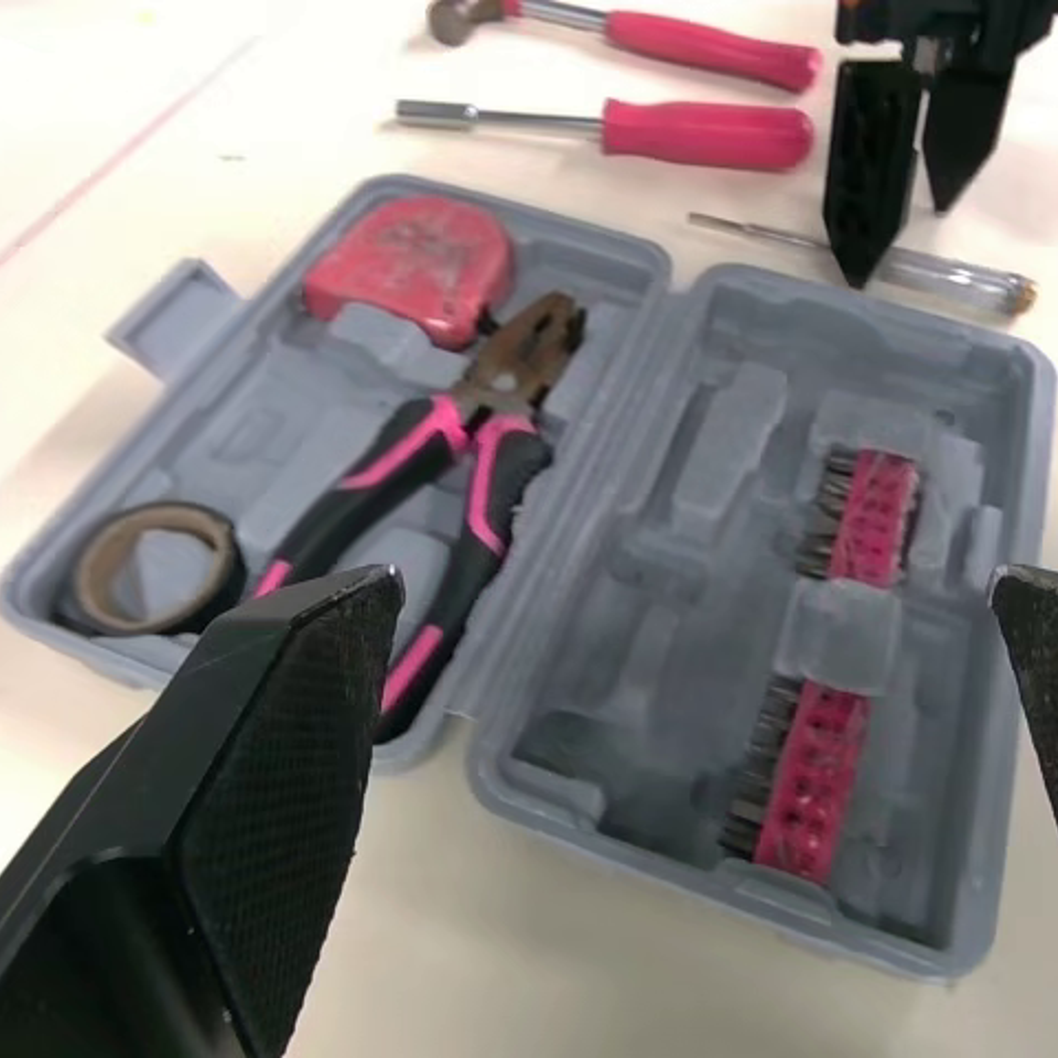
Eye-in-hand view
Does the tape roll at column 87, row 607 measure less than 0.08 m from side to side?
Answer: Yes
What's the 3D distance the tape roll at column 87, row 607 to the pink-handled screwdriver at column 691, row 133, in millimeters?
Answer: 276
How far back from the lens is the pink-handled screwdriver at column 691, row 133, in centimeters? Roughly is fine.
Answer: 35
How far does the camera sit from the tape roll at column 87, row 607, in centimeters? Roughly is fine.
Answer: 22
